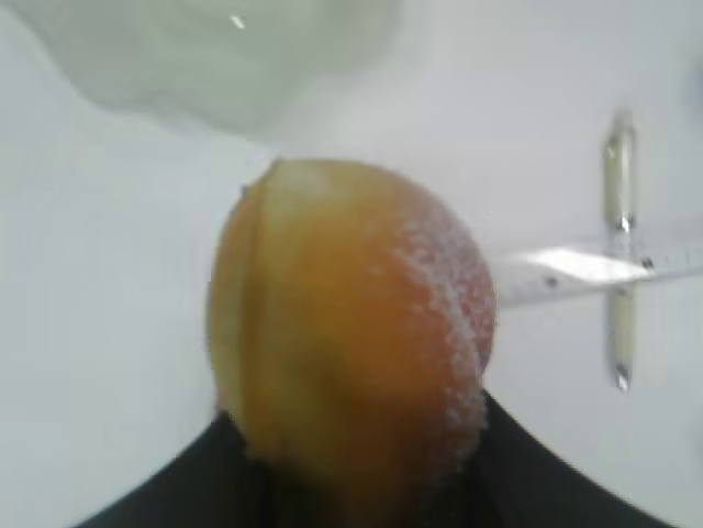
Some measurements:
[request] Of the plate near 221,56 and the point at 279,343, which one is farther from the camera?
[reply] plate near 221,56
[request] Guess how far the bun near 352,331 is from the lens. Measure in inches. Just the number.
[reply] 2.6
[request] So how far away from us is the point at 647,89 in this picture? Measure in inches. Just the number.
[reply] 11.6
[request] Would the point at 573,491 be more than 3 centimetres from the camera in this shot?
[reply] yes
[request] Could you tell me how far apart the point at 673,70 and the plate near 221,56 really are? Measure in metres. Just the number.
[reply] 0.248
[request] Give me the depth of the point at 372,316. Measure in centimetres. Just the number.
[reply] 6.5
